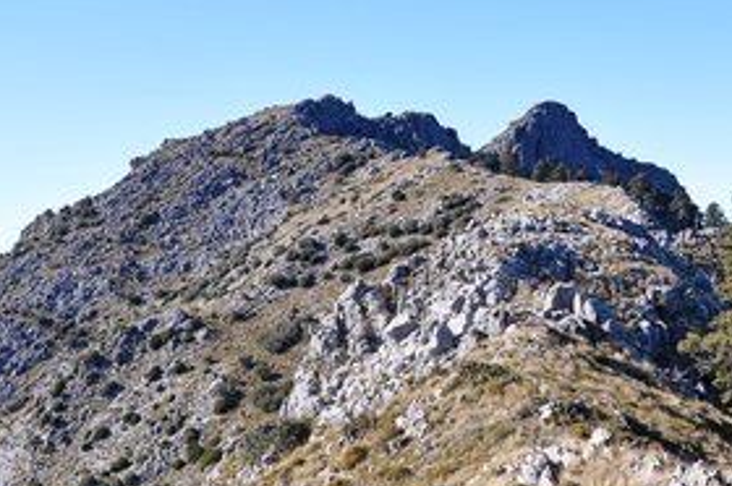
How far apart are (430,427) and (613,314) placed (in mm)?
13293

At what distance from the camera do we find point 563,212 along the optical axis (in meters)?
57.6

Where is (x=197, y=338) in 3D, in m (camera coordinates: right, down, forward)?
(-12.47, 7.53, 68.09)

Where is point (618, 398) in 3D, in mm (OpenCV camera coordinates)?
(8165, 5053, 26095)

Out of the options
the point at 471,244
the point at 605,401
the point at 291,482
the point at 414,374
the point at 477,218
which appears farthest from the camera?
the point at 477,218

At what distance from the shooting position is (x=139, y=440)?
5875 cm

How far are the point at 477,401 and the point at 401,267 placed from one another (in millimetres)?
27080

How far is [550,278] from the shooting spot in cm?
4329

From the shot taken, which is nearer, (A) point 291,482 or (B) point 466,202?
(A) point 291,482

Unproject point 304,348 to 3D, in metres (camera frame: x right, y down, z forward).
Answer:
(-4.01, 7.48, 60.13)

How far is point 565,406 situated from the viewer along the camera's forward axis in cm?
2458

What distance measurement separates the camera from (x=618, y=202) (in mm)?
60050

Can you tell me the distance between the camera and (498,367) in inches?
1211

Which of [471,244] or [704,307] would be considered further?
[471,244]

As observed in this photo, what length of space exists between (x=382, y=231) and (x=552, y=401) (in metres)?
48.9

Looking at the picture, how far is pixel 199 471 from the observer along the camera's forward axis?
49.1 m

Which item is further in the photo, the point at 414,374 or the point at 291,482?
the point at 414,374

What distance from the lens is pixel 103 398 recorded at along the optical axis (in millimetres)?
67297

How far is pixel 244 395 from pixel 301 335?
786 centimetres

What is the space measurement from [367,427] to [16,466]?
136 ft

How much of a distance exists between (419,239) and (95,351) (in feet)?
93.9

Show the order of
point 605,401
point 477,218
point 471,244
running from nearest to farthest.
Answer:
point 605,401 → point 471,244 → point 477,218

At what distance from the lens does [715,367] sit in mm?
32230
